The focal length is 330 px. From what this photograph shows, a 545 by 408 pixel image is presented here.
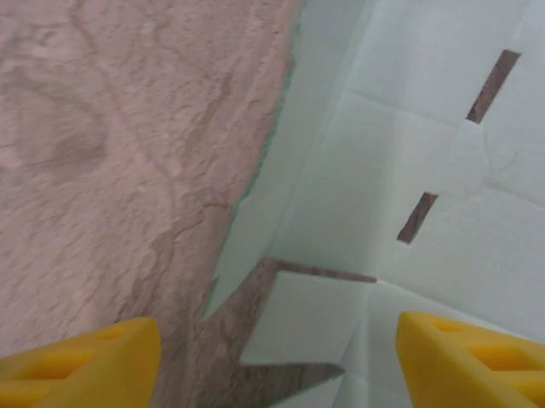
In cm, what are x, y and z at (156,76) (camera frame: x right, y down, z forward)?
(-4.6, -5.1, 13.1)

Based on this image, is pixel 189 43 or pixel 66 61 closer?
pixel 66 61

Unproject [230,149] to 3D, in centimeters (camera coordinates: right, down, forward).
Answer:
(-1.9, -2.4, 14.3)

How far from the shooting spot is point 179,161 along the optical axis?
133 millimetres

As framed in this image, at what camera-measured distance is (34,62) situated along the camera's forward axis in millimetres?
113

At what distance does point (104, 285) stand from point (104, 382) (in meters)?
0.060

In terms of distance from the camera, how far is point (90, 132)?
12.0 cm

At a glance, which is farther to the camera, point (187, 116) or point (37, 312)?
point (187, 116)

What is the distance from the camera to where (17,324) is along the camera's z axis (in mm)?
107

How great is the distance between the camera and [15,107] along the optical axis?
0.110 meters

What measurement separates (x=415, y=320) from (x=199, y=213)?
88 mm

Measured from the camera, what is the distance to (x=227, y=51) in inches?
5.70

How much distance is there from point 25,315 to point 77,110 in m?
0.072

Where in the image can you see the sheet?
(408, 127)

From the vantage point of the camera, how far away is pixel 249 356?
0.466ft

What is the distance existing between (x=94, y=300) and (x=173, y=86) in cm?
8.7

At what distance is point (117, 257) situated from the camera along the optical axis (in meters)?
0.121
